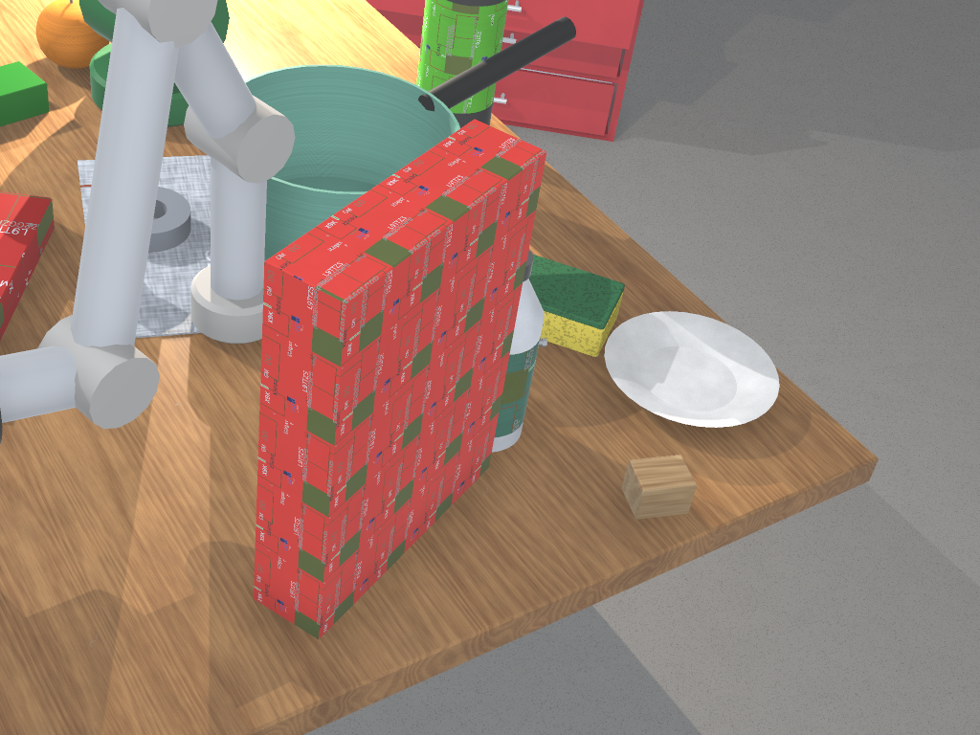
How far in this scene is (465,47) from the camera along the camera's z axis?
4.153 ft

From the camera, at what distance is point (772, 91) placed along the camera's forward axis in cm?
351.8

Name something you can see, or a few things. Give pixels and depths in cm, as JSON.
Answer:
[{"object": "box", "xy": [387, 367], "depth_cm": 77.7}, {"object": "plate", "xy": [692, 369], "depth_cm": 112.2}]

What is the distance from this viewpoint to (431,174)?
2.622 ft

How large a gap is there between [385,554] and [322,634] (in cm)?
6.8

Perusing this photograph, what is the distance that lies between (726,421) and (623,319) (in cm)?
15.1

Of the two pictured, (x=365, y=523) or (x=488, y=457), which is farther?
(x=488, y=457)

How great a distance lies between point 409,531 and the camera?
925mm

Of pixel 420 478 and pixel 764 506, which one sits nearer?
pixel 420 478

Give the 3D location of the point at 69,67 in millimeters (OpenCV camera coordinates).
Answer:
(-410, -292, 1346)

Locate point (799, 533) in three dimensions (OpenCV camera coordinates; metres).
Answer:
(0.519, 0.279, 2.320)

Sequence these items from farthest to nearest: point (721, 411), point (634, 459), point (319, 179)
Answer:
point (319, 179) → point (721, 411) → point (634, 459)

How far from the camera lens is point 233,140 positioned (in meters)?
0.956

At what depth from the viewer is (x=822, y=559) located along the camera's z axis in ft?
7.483

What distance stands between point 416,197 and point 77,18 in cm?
68.6

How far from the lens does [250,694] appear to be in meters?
0.835

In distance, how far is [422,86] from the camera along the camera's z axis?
131.2 cm

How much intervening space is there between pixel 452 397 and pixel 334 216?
0.175 m
